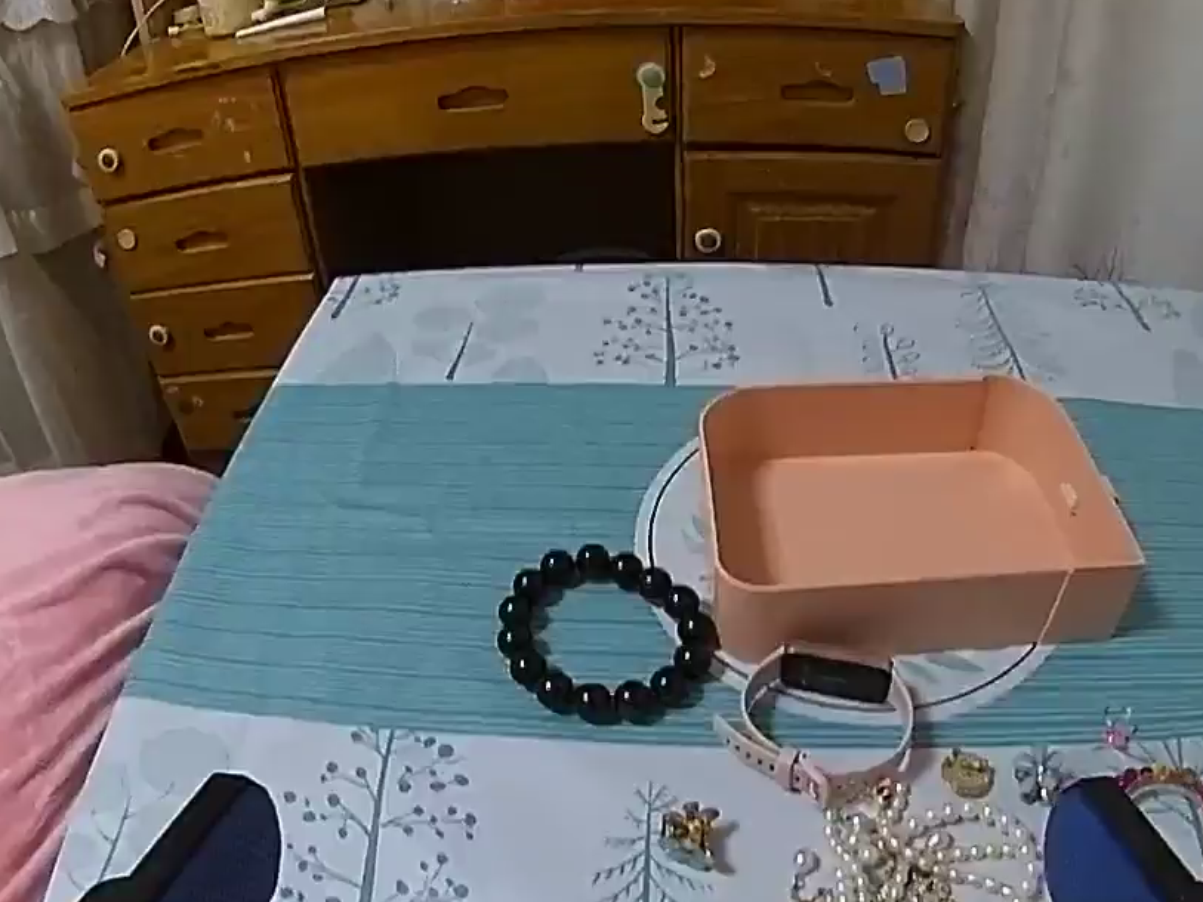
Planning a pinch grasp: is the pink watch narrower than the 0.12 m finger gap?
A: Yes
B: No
A
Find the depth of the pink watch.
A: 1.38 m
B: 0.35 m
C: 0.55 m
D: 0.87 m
B
